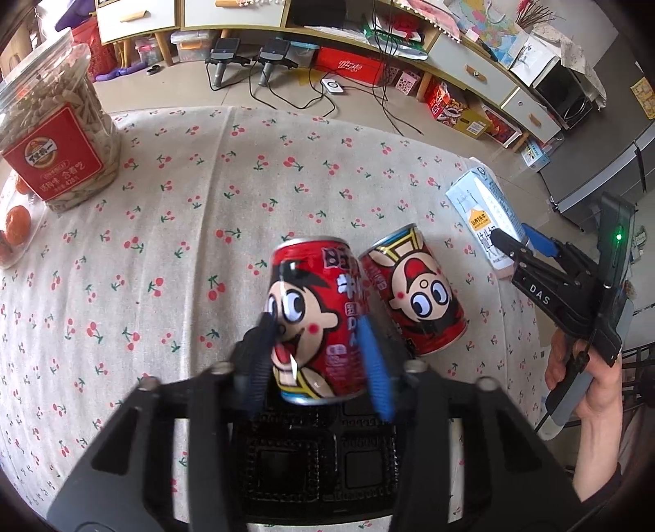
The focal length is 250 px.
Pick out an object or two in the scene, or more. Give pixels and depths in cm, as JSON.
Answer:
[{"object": "red cartoon can", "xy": [315, 319], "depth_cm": 11.0}]

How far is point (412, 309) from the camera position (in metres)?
0.15

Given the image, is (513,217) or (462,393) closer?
(462,393)

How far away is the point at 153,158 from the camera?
0.18 metres

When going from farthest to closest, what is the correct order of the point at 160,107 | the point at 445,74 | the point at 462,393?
1. the point at 445,74
2. the point at 160,107
3. the point at 462,393

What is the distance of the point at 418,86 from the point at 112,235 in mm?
1213

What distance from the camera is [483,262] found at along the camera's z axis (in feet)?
0.77

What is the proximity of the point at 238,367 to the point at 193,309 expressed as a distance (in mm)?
97

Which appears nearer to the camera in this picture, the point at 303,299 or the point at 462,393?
the point at 462,393

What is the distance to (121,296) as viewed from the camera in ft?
0.47

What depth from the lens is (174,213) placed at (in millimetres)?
173

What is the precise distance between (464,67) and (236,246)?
1.14 meters

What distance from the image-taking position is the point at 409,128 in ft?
2.70

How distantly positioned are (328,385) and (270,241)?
0.12 meters

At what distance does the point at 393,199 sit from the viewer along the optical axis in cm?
23.2

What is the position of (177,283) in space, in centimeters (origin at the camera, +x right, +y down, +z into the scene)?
(-9.7, 1.8, 15.7)

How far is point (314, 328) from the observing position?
109 millimetres

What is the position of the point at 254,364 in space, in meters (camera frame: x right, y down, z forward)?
(-0.021, 0.036, 0.078)
